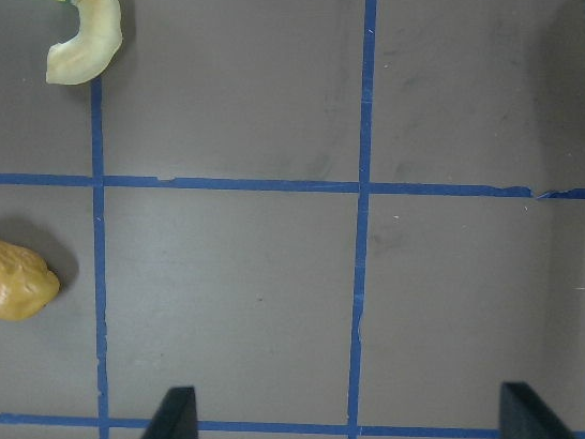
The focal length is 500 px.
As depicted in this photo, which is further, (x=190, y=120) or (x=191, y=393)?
(x=190, y=120)

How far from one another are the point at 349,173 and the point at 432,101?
9.8 cm

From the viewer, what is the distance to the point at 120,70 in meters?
0.450

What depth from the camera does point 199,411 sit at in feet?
1.619

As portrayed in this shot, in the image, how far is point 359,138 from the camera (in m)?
0.447

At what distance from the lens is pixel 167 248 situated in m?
0.471

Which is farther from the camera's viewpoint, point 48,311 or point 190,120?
point 48,311

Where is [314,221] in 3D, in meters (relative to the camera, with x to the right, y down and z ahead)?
(0.020, 0.001, 0.460)

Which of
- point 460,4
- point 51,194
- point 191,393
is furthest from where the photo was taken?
point 51,194

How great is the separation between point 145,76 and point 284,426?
35.8 centimetres

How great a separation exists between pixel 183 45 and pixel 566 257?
1.318ft

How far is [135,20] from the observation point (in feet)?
1.456

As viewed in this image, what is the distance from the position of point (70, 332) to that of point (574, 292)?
0.484 meters

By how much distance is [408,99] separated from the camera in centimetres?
44.0

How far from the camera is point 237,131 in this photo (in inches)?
17.78

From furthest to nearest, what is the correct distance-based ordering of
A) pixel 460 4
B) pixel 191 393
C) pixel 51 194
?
1. pixel 51 194
2. pixel 460 4
3. pixel 191 393

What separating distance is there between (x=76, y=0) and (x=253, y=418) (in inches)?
16.32

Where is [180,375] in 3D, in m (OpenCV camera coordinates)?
(-0.109, 0.152, 0.489)

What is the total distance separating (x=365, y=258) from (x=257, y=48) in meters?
0.215

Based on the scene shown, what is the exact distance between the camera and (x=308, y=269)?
1.533 feet

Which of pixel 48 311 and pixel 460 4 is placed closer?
pixel 460 4

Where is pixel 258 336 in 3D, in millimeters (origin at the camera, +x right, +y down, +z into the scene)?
(-32, 113, 479)

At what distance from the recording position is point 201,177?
45.9cm
